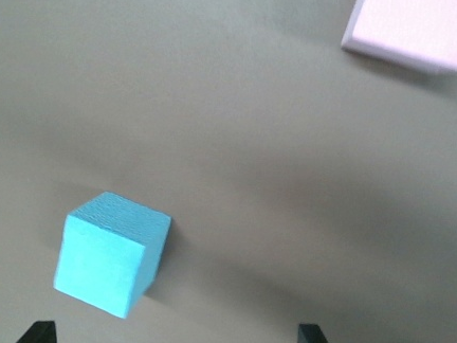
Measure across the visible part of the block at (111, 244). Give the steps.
Physical size: about 8.5 cm
Edges: (88, 303), (129, 200)
Size in pixels = sqrt((129 - 88)^2 + (303 - 200)^2) = 111 px
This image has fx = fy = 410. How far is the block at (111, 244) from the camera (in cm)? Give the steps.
Depth = focal length * physical size / size in pixels = 410 * 8.5 / 111 = 31.4 cm
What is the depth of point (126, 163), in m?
0.331
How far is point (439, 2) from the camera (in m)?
0.211
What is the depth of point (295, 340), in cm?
33.4
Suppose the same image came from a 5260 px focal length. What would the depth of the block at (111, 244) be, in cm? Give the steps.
Depth = focal length * physical size / size in pixels = 5260 * 8.5 / 111 = 402.8 cm
